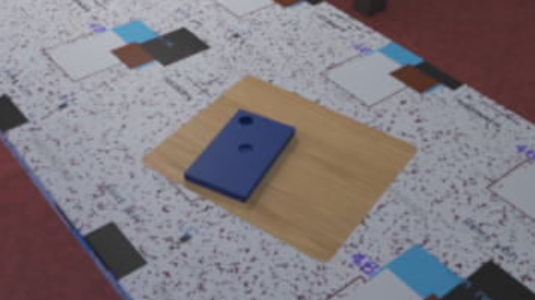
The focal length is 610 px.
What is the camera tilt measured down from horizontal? ~42°
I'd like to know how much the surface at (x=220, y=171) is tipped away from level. ~0°
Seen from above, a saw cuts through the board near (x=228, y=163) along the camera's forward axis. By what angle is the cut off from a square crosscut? ~64°
